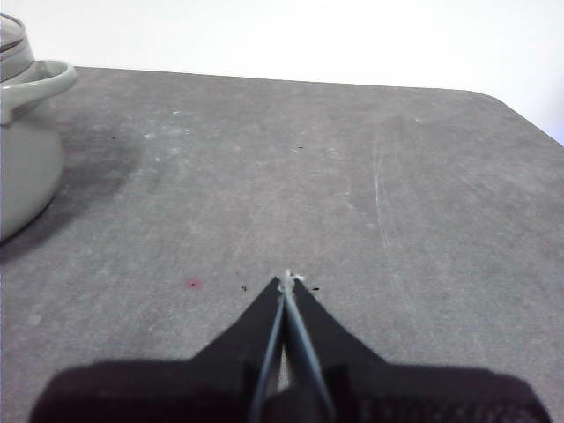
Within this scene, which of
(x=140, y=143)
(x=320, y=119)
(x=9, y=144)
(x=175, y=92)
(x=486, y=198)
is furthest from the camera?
(x=175, y=92)

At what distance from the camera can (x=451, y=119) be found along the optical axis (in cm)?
61.9

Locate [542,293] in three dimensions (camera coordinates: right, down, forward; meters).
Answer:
(0.194, 0.063, 0.306)

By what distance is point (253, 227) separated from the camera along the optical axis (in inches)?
13.71

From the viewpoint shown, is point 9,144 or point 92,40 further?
point 92,40

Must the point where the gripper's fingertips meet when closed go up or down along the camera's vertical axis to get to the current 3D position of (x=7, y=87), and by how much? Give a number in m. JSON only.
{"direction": "up", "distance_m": 0.103}

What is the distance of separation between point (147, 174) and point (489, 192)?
0.36 m

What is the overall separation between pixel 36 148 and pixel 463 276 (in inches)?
13.31

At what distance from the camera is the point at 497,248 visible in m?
0.35

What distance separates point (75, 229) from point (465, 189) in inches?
15.08

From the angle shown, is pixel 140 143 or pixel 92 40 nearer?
pixel 140 143

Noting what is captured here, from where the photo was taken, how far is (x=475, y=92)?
0.75m

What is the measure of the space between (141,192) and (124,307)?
5.73 inches

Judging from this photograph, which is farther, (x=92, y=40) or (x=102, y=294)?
(x=92, y=40)

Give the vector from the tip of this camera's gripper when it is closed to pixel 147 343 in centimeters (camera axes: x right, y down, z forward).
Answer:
(-8.7, 5.6, 11.2)

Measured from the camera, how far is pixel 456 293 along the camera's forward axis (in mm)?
298

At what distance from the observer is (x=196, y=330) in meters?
0.26

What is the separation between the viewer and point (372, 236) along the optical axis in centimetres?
35.0

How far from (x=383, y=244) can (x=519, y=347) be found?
122 mm

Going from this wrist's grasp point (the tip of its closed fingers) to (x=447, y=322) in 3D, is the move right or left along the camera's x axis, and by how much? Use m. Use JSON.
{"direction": "right", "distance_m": 0.109}

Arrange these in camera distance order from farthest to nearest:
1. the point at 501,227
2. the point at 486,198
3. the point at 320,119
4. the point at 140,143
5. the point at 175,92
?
the point at 175,92, the point at 320,119, the point at 140,143, the point at 486,198, the point at 501,227

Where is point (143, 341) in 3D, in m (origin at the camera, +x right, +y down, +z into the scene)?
(-0.090, 0.081, 0.246)

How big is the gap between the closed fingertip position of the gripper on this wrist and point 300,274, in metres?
0.17

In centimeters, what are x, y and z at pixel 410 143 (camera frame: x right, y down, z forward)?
(16.0, -8.8, 52.4)

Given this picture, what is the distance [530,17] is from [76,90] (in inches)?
28.65

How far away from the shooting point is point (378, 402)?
0.175 feet

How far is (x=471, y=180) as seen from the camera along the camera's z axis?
44.9cm
